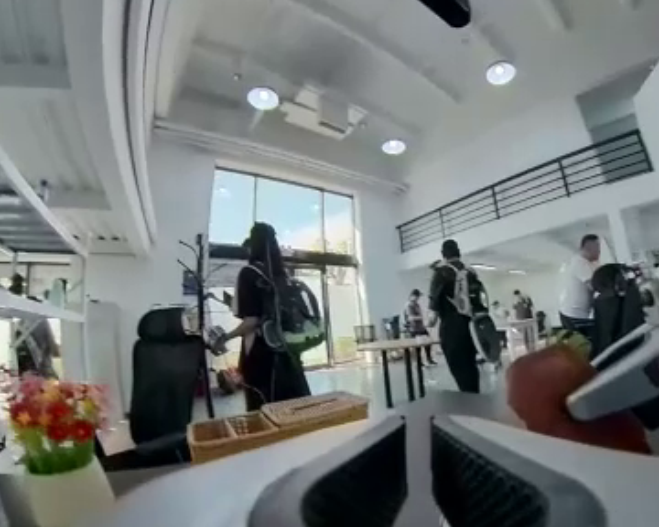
### depth of point (553, 396)
[A] 0.104 meters
[B] 0.229 meters
[C] 0.155 meters
C

### Give me the depth of point (559, 460).
[A] 0.169 meters
[B] 0.044 meters
[C] 0.087 meters
[D] 0.023 meters
B

### Relative to the camera, is point (568, 359) nearer than point (520, 465)?
[A] Yes
[B] No
B

